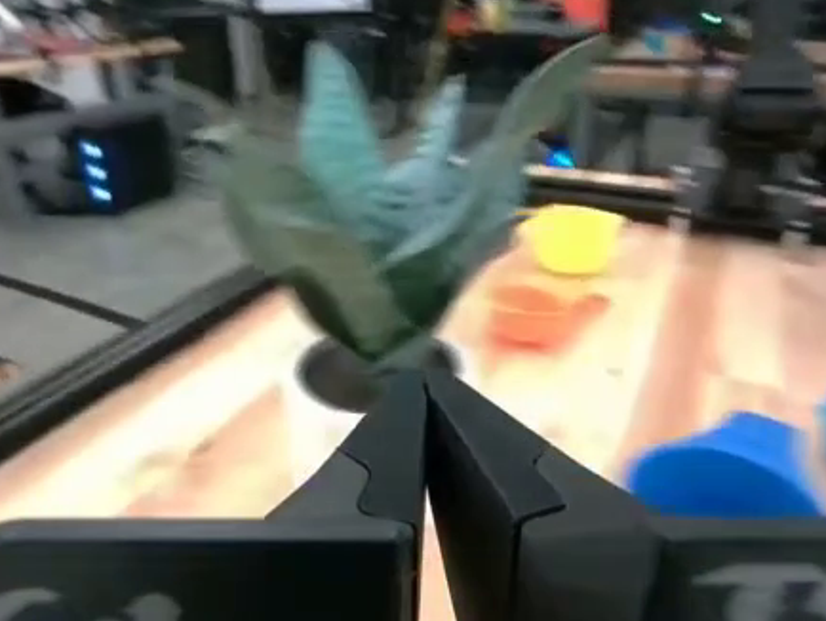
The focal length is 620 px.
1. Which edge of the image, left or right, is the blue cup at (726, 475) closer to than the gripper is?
right
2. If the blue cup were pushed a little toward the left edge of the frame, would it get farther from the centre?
no
